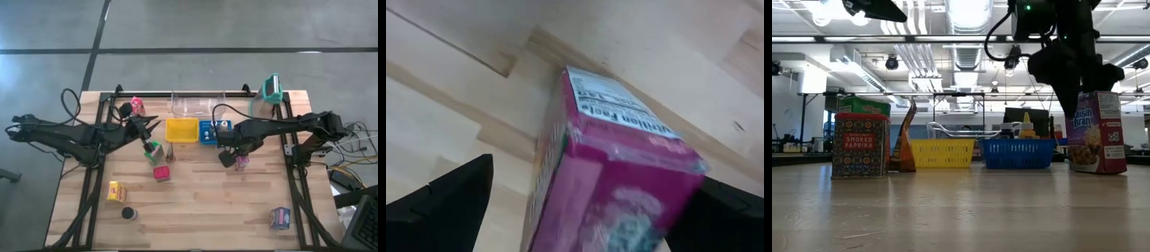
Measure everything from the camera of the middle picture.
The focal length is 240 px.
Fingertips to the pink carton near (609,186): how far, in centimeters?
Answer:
Around 4.3 centimeters, I'd say.
